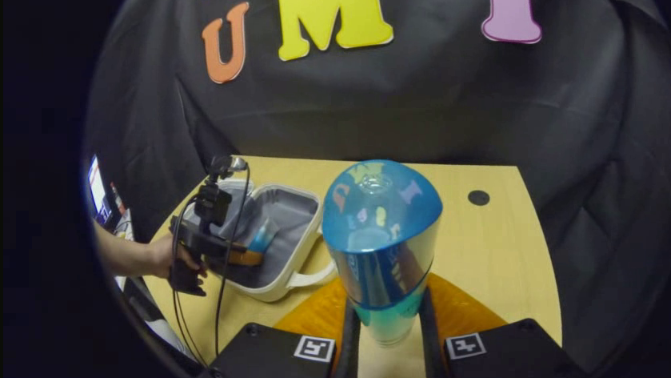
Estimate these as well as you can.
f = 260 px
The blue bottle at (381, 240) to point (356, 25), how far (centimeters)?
Roughly 70.1 centimeters.
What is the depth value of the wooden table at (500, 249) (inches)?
Roughly 17.5 inches.
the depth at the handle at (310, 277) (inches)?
Roughly 17.8 inches.
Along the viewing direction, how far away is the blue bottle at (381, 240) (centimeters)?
Roughly 6.5 centimeters.
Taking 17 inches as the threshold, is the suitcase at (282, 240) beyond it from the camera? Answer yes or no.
Yes.
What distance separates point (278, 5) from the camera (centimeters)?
Roughly 58.6 centimeters.
